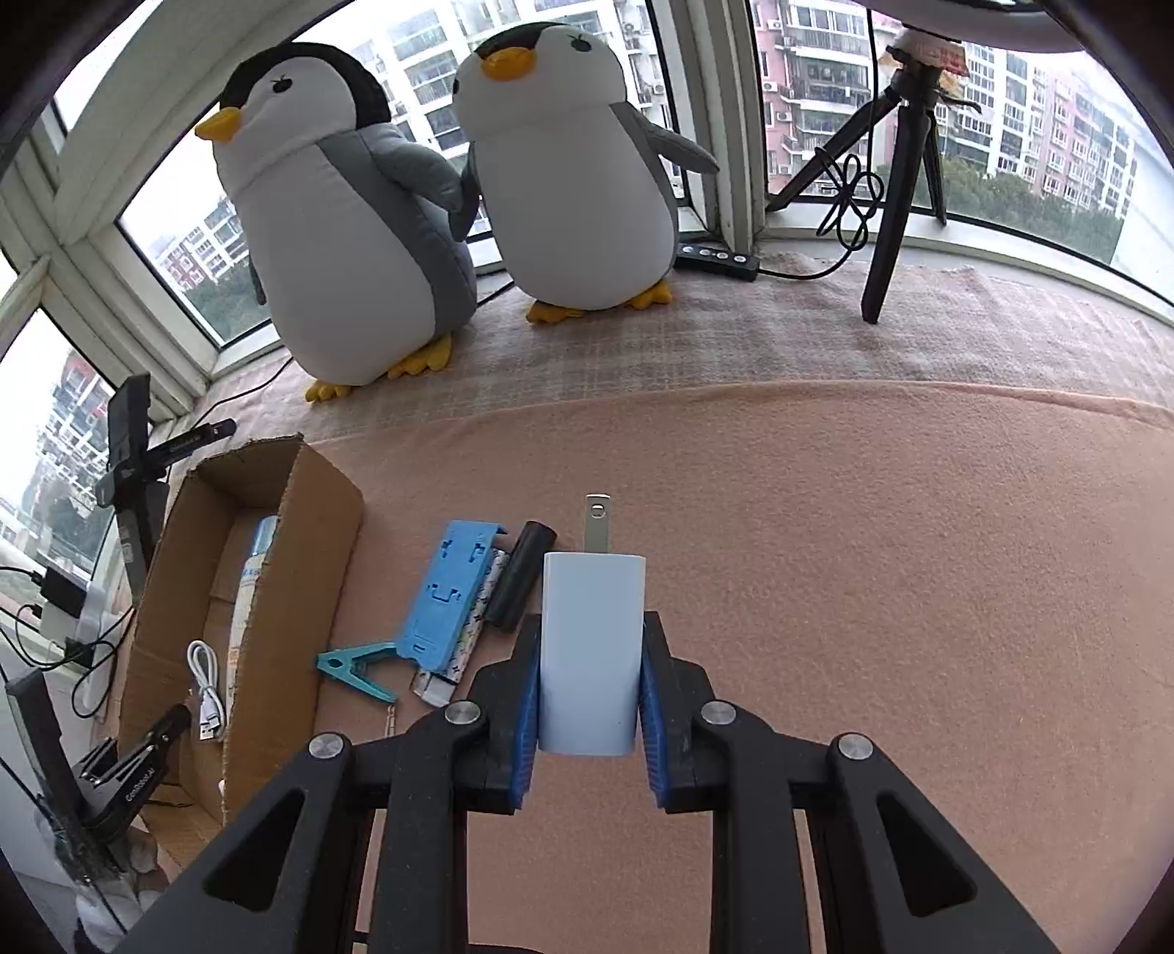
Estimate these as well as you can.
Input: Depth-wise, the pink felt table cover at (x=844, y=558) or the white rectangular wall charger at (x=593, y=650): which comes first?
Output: The white rectangular wall charger
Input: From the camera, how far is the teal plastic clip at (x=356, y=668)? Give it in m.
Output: Approx. 0.204 m
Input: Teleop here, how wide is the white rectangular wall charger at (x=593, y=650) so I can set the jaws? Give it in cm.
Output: Approx. 2.2 cm
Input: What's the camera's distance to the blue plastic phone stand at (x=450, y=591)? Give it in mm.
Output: Approx. 204 mm
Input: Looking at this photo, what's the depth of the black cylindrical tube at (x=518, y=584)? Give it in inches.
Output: Approx. 7.8 in
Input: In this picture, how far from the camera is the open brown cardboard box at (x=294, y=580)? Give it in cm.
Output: Approx. 19.4 cm
